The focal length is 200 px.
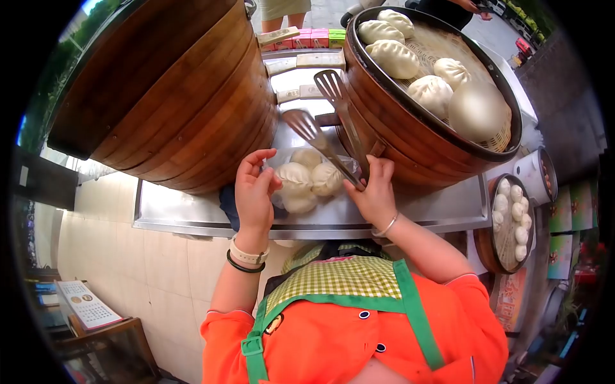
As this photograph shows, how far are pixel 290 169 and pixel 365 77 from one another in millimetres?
231

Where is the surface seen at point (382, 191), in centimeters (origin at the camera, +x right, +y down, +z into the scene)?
(11.6, -1.1, 31.8)

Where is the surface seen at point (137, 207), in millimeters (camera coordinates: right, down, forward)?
(-613, 29, 474)

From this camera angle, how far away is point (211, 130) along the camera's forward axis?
269 mm

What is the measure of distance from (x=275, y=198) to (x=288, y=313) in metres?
0.259

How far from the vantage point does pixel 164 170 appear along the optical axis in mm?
268

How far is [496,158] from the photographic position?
0.664 feet

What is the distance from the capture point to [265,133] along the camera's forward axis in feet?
1.438

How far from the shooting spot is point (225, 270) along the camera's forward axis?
0.284 m

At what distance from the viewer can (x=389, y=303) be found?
7.26 inches

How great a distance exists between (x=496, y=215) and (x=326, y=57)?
0.760m

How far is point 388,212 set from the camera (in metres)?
0.322

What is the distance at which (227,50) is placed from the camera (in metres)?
0.194

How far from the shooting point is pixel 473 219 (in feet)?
1.524

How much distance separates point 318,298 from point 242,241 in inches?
5.63

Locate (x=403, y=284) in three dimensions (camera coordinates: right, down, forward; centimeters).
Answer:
(10.9, 10.5, 20.3)
